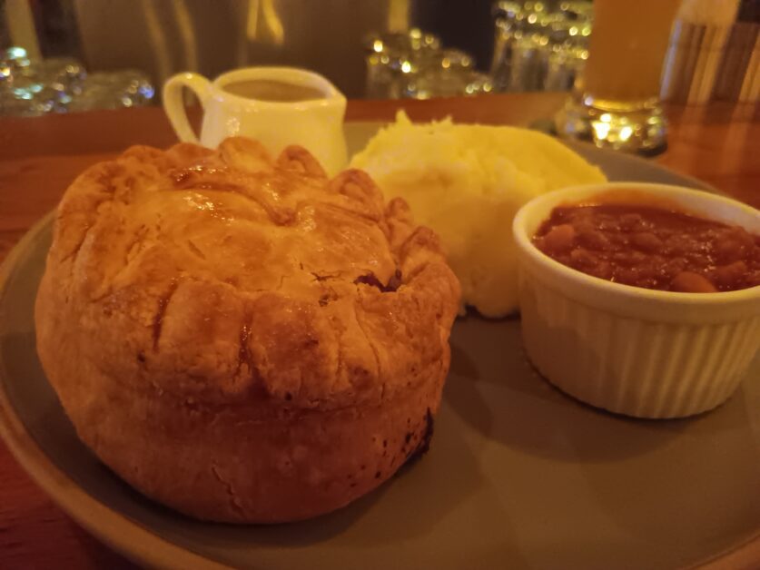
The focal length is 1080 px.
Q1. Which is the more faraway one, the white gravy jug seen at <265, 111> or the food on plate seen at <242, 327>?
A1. The more distant is the white gravy jug.

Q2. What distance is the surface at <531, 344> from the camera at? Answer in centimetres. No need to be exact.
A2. It's 39 centimetres away.

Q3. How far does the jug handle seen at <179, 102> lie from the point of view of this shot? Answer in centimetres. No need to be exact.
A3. I'd say 47 centimetres.

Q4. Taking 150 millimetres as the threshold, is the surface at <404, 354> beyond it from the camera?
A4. Yes

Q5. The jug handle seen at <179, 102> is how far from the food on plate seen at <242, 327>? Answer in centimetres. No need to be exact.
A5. About 19 centimetres.

